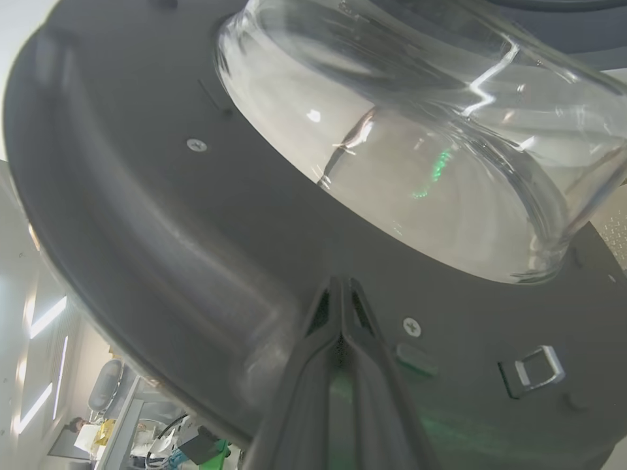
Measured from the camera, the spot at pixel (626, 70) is 11.0 in away.
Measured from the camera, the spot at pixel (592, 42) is 11.2 in away.
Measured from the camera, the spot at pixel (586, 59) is 11.4 in away.
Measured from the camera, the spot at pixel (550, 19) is 11.9 in away.
